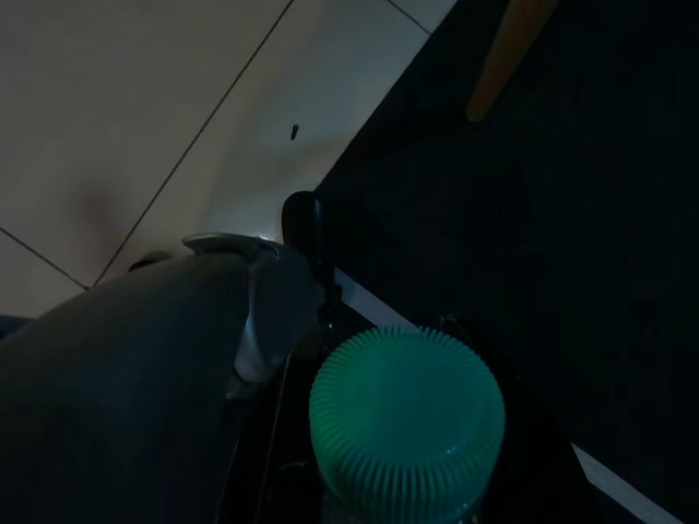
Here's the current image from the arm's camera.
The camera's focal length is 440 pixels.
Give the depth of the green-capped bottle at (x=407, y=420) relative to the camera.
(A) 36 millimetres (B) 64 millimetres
B
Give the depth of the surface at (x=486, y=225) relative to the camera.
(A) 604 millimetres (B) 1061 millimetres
A
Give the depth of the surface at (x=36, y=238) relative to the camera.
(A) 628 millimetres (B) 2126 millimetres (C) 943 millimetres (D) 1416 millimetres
A
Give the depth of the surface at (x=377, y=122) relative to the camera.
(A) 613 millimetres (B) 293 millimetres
A
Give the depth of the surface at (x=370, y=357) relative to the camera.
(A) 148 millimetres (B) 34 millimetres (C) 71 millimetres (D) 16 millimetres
C
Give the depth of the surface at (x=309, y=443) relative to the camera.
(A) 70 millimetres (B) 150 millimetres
A
